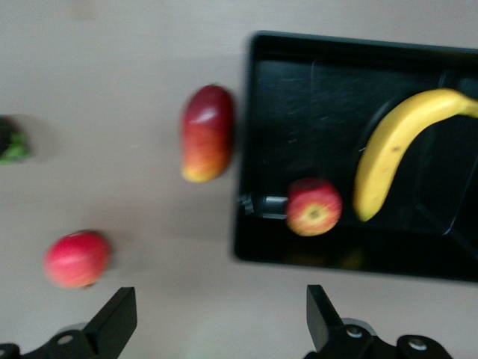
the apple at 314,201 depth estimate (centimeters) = 34.5
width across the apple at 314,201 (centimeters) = 6.7
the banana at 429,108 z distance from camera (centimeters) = 32.7
